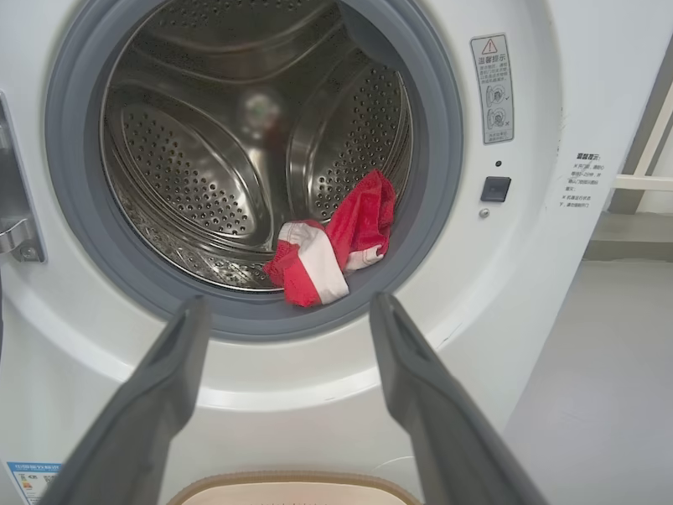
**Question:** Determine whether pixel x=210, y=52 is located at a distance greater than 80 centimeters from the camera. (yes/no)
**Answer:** no

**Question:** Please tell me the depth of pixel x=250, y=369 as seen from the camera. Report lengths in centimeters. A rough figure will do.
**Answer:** 44 centimeters

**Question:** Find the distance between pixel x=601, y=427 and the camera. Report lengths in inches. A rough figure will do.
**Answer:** 32 inches

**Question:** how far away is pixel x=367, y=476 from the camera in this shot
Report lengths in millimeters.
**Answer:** 477 millimeters

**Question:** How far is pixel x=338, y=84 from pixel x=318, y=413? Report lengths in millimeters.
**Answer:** 489 millimeters

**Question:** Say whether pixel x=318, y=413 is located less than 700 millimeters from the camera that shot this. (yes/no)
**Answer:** yes

